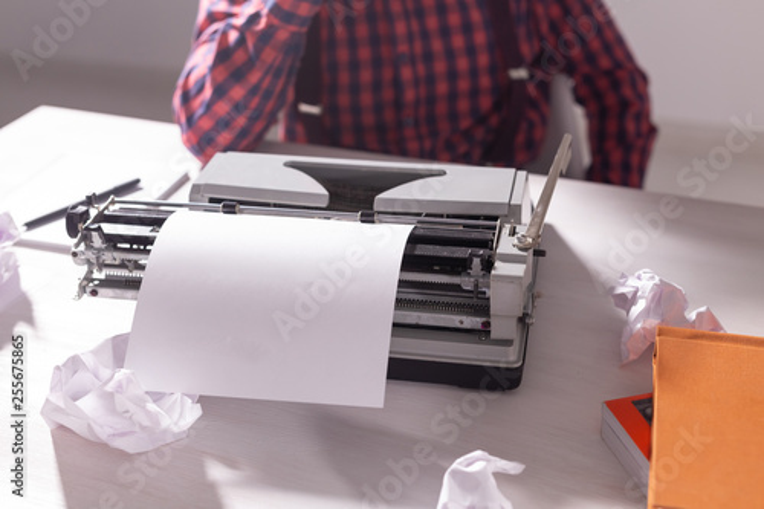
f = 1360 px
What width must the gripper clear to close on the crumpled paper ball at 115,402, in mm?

109

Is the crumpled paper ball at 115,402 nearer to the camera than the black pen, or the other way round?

crumpled paper ball

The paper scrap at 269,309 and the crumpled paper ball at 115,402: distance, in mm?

134

